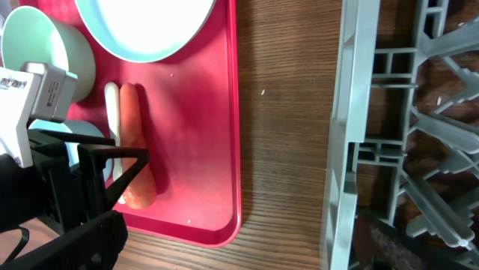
To line up with the red tray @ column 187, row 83, the gripper must shift left.
The up/down offset of the red tray from the tool axis, in the gripper's own frame, is 0.011 metres up.
In the gripper's forward direction, the gap from the tips to the red tray measures 0.193 metres.
